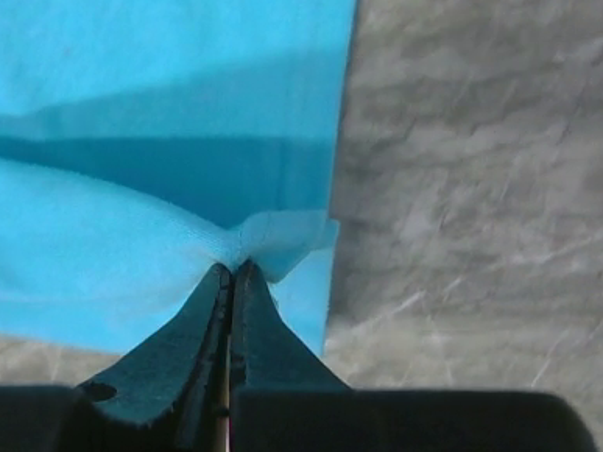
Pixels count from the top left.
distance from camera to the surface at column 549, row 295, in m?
It's roughly 0.231 metres from the lens.
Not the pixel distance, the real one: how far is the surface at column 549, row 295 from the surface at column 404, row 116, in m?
Around 0.088 metres, point to point.
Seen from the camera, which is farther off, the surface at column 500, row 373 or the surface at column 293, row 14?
It's the surface at column 500, row 373.
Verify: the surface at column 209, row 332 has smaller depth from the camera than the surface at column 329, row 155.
Yes
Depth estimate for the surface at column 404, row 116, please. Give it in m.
About 0.202 metres from the camera.
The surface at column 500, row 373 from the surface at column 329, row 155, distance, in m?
Around 0.114 metres, point to point.
